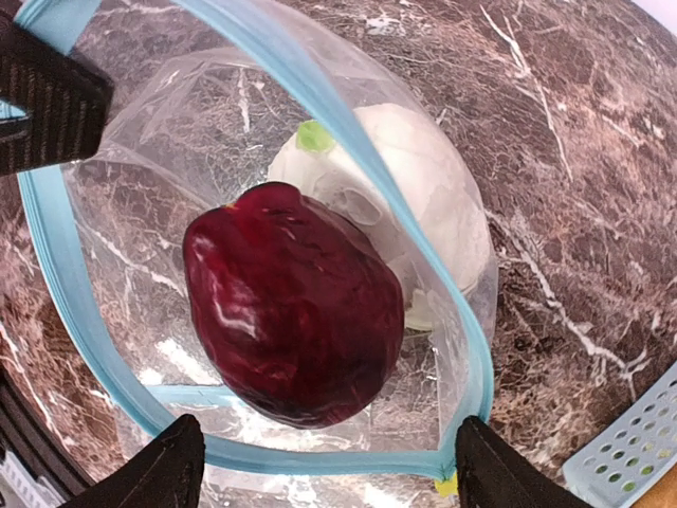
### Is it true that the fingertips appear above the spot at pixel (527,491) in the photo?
Yes.

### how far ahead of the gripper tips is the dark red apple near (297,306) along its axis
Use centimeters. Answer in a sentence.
To be level with the dark red apple near (297,306), the gripper must still advance 1.6 centimetres.

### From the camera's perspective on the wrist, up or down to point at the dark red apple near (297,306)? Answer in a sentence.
The gripper, to aim squarely at the dark red apple near (297,306), must move in the image up.

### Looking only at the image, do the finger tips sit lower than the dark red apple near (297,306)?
Yes.

